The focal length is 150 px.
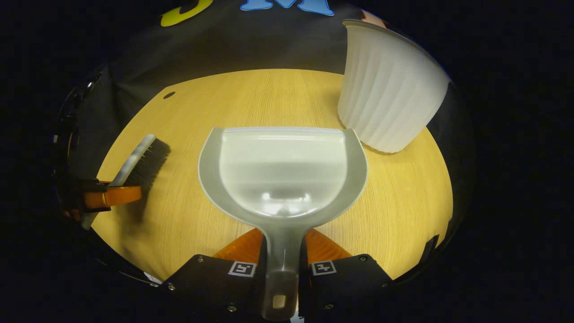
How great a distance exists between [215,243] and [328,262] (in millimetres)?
144

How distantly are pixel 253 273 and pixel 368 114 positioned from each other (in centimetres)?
23.6

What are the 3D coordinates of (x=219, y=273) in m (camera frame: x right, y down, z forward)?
(-0.037, 0.064, 0.060)

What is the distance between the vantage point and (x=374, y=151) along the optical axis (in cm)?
21.6

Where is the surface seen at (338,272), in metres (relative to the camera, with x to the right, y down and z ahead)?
(0.032, 0.064, 0.064)

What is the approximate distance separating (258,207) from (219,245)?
0.082 m

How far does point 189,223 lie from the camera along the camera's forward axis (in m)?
0.163

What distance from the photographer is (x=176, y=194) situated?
0.179 m

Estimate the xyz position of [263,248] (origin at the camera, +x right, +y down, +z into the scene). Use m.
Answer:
(-0.015, 0.064, 0.101)

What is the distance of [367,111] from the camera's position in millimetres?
165

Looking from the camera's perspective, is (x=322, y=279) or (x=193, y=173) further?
(x=193, y=173)

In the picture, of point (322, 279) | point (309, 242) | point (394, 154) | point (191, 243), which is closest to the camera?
point (322, 279)

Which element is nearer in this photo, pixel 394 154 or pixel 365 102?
pixel 365 102

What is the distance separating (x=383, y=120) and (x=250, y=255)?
232 millimetres

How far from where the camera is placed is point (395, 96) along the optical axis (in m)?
0.114

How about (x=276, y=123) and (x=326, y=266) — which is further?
(x=276, y=123)

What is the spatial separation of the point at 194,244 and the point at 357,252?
0.215 metres

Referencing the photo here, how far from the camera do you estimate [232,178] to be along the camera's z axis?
0.538 ft

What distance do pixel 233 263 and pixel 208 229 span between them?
0.113m

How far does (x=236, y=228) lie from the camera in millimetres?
165

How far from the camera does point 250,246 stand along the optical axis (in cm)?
10.2

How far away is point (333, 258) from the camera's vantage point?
3.32 inches

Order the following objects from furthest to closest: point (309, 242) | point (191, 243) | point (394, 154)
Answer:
point (394, 154) → point (191, 243) → point (309, 242)
